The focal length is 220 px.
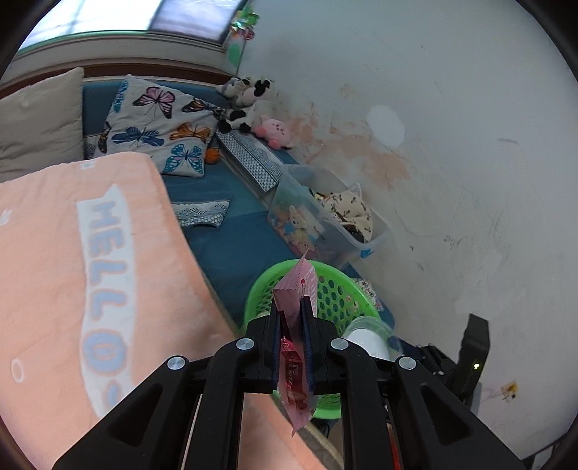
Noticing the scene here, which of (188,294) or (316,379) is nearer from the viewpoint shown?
(316,379)

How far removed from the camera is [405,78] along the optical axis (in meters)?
0.618

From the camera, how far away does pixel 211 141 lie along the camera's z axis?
1.068 meters

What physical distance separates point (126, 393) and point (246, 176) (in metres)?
1.003

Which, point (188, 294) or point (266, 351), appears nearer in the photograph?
point (266, 351)

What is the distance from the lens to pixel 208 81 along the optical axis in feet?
3.586

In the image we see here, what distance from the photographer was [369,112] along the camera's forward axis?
2.547 feet

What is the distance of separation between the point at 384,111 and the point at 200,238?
86.8cm

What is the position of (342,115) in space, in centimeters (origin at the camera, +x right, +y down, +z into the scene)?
(24.3, -59.0, 86.4)

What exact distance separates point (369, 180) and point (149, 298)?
887mm

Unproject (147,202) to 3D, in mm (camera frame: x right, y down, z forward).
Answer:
(-236, -74, 314)

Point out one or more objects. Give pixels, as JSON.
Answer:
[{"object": "pink wrapper", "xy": [294, 289]}]

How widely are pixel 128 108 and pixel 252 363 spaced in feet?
3.615

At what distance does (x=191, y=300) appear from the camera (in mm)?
249

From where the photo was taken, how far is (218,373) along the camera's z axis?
0.060m

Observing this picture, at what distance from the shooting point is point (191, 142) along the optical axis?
90.1 cm

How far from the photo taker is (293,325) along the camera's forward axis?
0.106 metres

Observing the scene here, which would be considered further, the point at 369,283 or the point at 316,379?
the point at 369,283
